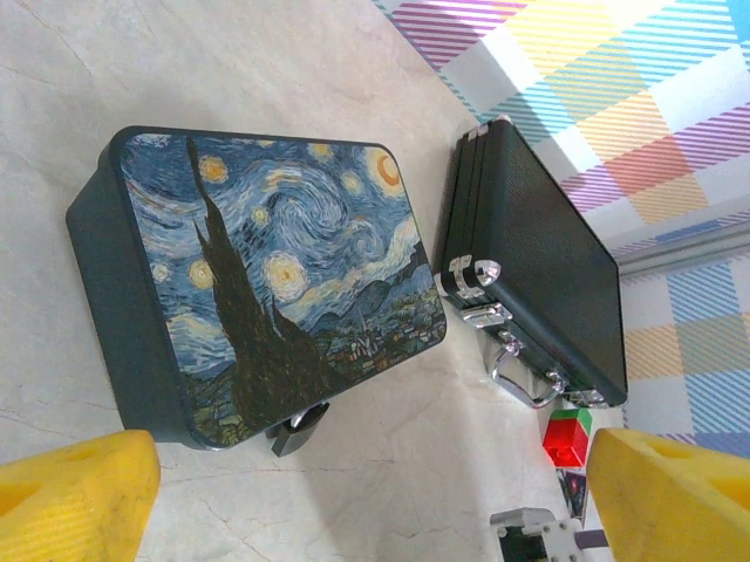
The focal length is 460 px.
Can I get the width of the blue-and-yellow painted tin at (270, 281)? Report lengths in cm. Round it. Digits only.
13
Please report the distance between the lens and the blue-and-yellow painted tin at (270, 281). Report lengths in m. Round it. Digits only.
0.20
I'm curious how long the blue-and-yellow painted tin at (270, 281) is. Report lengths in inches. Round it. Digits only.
7
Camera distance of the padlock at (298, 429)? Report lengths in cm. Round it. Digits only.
25
